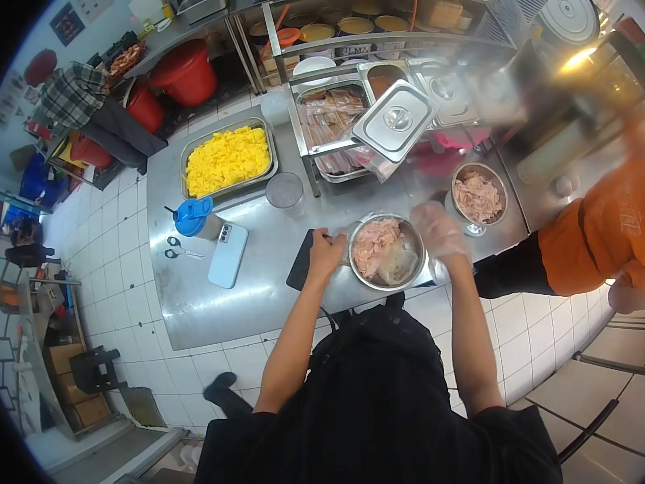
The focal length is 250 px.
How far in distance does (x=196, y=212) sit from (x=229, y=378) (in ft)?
4.55

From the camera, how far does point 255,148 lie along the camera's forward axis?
64.5cm

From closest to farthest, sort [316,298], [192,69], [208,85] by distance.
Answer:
[316,298] → [192,69] → [208,85]

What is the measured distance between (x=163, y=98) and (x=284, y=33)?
1.06 m

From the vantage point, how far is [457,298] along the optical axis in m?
0.38

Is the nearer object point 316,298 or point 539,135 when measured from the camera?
point 316,298

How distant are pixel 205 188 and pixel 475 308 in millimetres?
715

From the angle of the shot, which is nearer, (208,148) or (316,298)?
(316,298)

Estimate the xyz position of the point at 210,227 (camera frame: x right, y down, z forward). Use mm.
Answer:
(-318, -41, 649)

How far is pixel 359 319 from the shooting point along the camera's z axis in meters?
0.52

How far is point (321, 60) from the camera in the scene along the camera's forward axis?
0.60 m

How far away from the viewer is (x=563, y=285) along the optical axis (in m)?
0.53

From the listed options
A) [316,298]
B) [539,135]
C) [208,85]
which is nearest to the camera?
[316,298]

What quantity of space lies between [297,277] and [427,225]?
1.105ft

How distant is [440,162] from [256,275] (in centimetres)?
65.8

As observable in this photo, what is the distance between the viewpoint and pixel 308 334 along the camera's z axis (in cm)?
43.4

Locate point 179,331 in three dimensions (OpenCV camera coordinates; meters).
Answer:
(-0.442, 0.267, 0.627)

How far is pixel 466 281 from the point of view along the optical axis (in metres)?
0.37

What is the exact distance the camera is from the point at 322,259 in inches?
19.28

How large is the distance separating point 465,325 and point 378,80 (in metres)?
0.52

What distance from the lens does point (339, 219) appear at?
0.71 metres

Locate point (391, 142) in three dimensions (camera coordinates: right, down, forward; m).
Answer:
(0.123, -0.184, 0.417)
